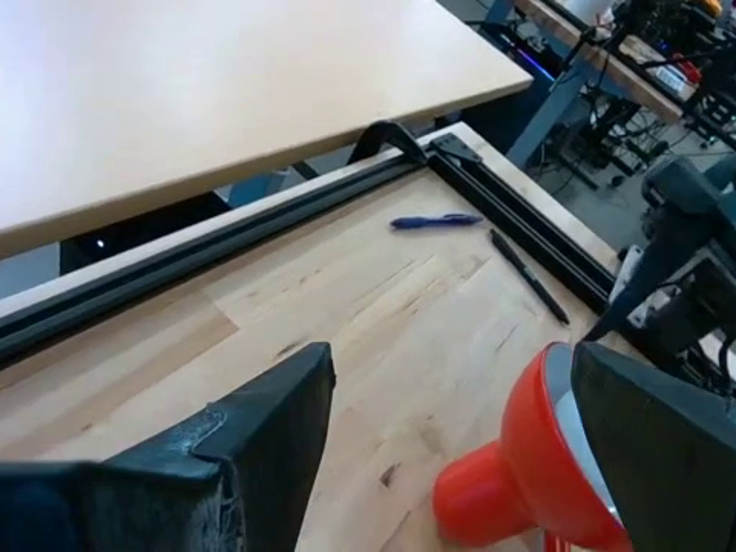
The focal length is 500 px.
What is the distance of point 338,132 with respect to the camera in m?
0.58

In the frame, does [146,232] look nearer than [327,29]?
Yes

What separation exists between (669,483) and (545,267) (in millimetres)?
564

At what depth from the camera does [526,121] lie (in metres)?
2.20

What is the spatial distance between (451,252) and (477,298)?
0.209ft

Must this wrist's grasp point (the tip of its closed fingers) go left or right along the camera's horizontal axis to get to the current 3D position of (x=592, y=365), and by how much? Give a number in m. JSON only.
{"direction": "right", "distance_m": 0.024}

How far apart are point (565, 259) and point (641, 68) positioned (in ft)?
5.36

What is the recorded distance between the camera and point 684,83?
1.86m

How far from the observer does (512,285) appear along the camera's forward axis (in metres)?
0.55

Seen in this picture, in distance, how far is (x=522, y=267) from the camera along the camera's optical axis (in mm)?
575

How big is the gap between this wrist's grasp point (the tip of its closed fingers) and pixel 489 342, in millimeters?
384

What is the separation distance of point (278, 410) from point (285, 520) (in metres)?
0.02

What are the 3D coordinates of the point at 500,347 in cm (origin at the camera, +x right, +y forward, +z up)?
(13.1, 47.8, -7.0)

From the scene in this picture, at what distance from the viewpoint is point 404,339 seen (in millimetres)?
434

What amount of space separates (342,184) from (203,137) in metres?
0.14

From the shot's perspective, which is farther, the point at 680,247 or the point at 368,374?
the point at 368,374

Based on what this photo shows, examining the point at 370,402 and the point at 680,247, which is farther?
the point at 370,402

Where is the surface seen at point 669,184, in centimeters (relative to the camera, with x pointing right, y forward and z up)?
(14.6, 22.8, 4.4)

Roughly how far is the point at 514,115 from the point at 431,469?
2193 mm

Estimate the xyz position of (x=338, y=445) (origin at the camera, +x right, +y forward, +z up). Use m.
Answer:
(-0.020, 0.345, -0.117)

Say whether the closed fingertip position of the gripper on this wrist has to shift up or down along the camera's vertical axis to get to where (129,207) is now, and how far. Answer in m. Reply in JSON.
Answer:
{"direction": "up", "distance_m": 0.073}

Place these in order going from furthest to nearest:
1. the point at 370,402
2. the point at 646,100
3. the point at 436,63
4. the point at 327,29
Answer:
the point at 646,100, the point at 436,63, the point at 327,29, the point at 370,402

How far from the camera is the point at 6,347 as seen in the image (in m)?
0.29

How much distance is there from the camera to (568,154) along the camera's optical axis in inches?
119.79

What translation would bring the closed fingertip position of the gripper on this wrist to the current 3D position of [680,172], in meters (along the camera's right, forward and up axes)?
(0.131, 0.120, 0.071)

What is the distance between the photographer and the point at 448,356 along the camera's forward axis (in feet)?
1.45

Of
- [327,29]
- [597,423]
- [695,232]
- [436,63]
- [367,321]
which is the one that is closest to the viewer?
[597,423]
